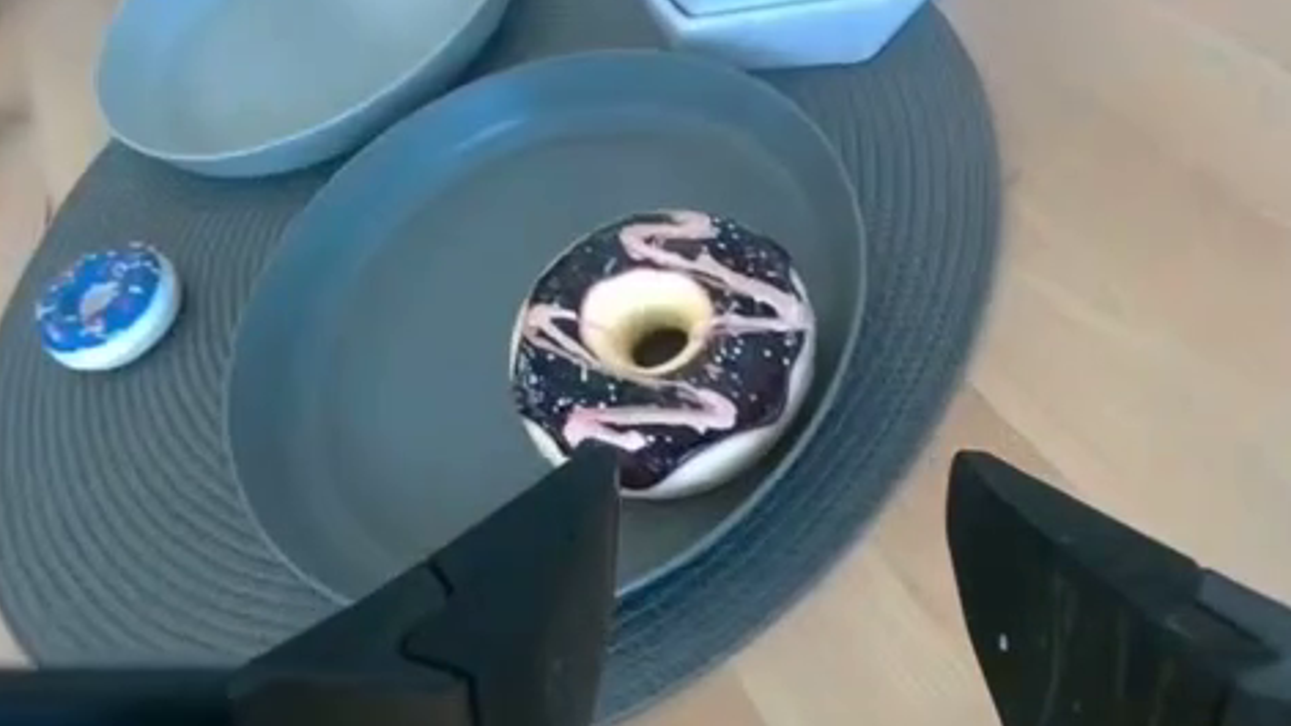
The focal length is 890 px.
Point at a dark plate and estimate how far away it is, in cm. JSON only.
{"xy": [376, 439], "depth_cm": 27.1}
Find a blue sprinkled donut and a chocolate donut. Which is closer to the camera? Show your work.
Blue sprinkled donut: pixel (111, 302), depth ≈ 30.8 cm
Chocolate donut: pixel (664, 330), depth ≈ 25.1 cm
Compare the depths: 25.1 < 30.8
Closer: chocolate donut
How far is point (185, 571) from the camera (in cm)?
26.5
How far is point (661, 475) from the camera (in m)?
0.220
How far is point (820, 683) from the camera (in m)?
0.206
